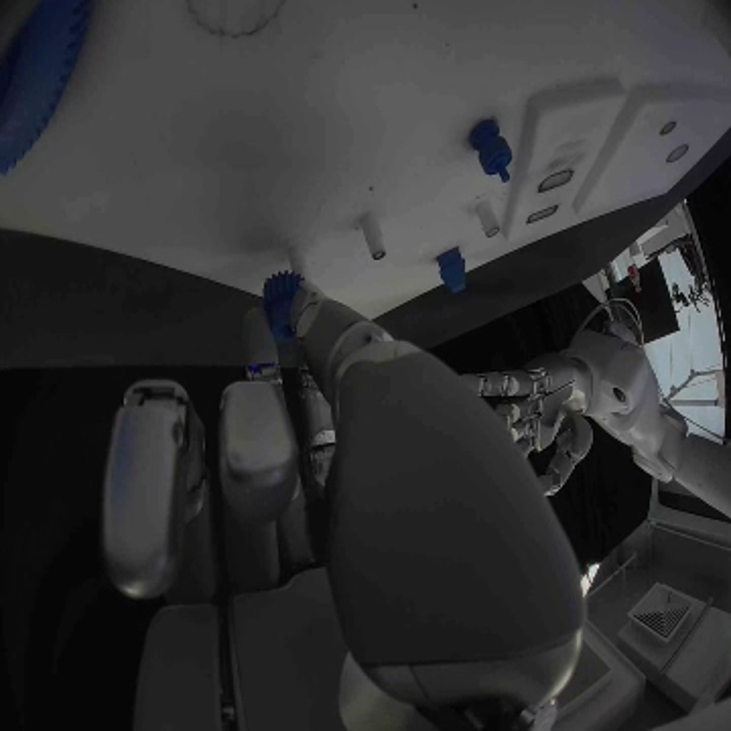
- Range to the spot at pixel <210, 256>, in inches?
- about 4.3 inches
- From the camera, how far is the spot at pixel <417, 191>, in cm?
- about 12.5 centimeters
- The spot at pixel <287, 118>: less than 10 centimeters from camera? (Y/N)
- Y
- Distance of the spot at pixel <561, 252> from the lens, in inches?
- about 11.1 inches
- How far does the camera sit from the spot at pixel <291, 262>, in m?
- about 0.143 meters
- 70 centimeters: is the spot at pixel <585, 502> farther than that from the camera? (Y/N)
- Y
